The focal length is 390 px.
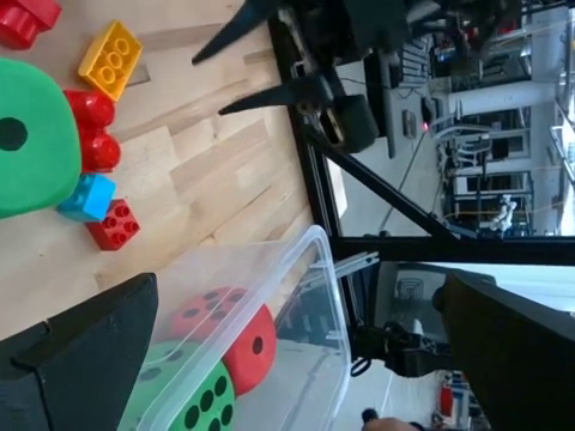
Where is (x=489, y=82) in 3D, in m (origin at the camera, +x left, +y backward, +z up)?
(-2.351, -4.692, 1.562)

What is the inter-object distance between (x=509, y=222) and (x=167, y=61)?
5.37 metres

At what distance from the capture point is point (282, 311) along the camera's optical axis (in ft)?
1.38

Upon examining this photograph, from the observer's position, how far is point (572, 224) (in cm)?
465.9

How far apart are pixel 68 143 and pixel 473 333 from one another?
0.22 m

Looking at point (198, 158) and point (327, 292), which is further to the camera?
point (198, 158)

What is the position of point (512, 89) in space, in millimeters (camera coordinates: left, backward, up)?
(-2566, -4613, 1449)

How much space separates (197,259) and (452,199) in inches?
204.09

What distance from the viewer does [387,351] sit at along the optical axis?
790 millimetres

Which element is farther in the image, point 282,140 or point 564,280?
point 564,280

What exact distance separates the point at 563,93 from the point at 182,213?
5.30 m

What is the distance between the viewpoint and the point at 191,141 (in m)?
0.42

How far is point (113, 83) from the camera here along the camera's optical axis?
0.31 meters

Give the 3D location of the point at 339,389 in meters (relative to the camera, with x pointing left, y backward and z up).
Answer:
(-0.054, -0.407, -0.182)

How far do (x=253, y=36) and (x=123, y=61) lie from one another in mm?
260

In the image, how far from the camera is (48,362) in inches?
2.31

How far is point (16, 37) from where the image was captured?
0.24 m

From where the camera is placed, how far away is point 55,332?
6.8 cm

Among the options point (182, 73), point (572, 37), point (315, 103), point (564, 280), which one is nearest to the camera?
point (315, 103)

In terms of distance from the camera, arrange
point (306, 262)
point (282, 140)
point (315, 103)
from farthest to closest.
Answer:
1. point (282, 140)
2. point (306, 262)
3. point (315, 103)

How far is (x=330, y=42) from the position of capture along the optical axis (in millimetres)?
282

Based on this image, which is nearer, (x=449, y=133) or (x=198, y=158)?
(x=198, y=158)

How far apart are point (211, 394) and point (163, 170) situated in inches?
8.41
